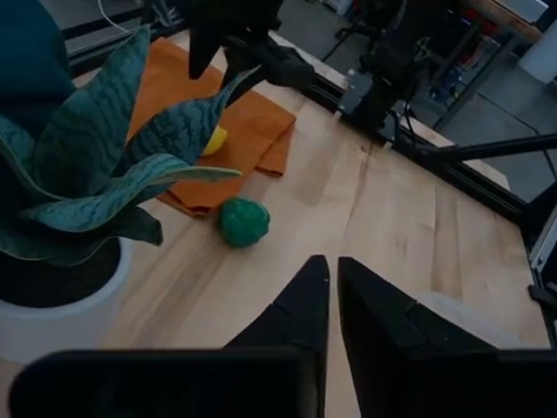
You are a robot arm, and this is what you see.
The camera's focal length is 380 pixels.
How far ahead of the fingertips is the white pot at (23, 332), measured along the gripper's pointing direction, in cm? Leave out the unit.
8.6

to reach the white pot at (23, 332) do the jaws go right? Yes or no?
No

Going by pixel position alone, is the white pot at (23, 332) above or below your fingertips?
Below

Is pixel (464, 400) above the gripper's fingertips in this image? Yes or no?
No

